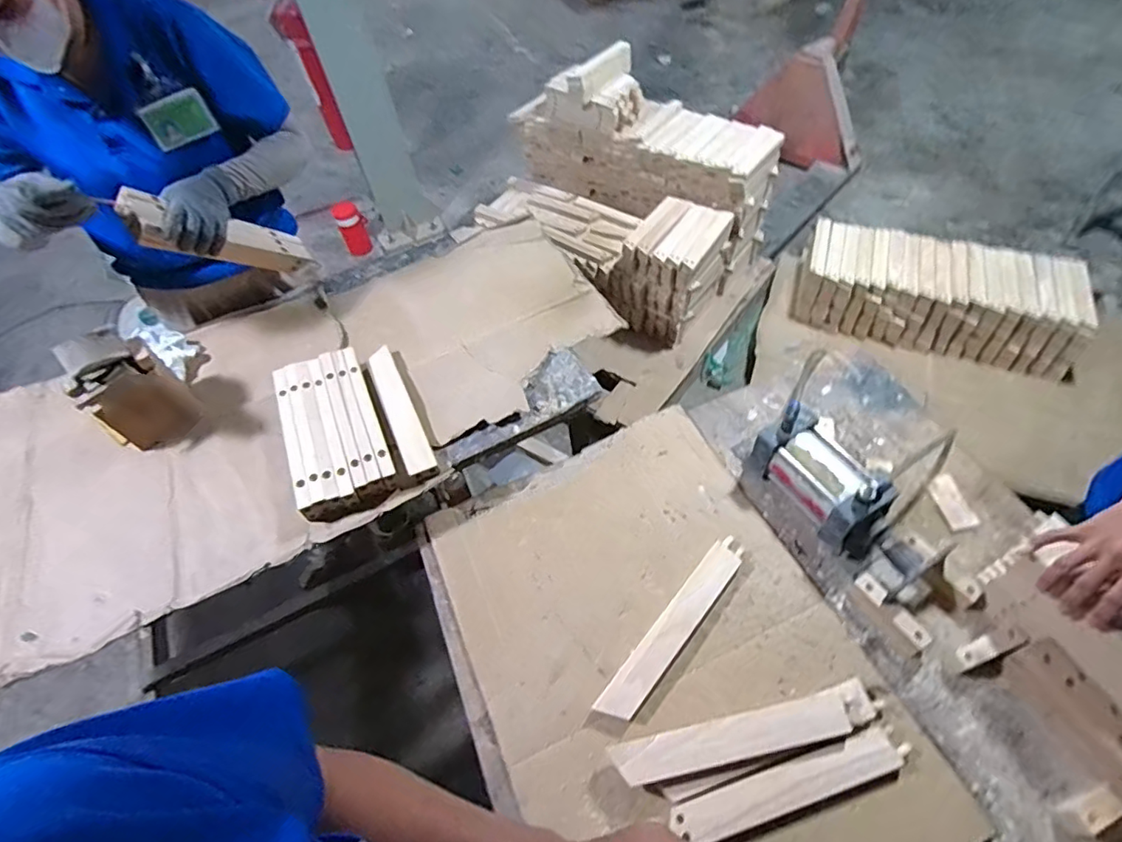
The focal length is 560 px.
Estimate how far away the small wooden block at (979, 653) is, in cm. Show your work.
Edges: (956, 670), (998, 649)
Real span ≈ 5.8 cm
Span in the image = √((998 - 956)² + (670 - 649)²) = 47 px
Depth = focal length × real span / span in the image = 560 × 5.8 / 47 = 69.1 cm
